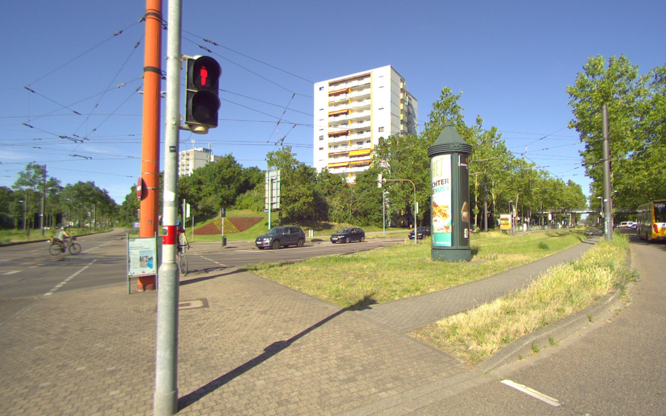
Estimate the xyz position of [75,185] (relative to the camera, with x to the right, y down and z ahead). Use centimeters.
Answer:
(-3949, -333, 5712)

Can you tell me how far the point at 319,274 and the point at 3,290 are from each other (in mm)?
7882

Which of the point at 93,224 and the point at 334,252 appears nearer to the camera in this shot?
the point at 334,252

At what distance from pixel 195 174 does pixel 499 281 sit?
6965cm

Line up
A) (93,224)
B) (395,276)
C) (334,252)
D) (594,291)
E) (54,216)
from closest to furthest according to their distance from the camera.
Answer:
1. (594,291)
2. (395,276)
3. (334,252)
4. (54,216)
5. (93,224)

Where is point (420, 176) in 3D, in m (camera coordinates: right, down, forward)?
(16.44, -5.68, 68.07)

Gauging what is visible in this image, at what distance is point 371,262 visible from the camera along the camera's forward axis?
13.0m

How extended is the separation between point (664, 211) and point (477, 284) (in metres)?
27.6

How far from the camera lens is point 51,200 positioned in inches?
1893

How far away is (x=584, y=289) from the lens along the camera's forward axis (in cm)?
680

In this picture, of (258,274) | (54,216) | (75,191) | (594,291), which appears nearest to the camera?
(594,291)

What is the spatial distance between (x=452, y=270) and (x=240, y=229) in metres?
44.5

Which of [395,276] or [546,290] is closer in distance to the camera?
[546,290]

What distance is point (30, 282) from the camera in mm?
10515

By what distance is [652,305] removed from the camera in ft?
20.9

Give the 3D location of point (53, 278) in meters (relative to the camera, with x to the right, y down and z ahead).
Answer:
(-8.50, 2.06, 11.30)

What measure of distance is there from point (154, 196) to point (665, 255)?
19.7m

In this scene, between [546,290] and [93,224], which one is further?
[93,224]

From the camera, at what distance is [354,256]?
1645 cm

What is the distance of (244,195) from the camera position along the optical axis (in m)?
63.6

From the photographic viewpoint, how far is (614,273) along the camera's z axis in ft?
27.7

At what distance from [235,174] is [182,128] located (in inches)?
2528

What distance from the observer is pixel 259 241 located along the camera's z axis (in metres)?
26.6
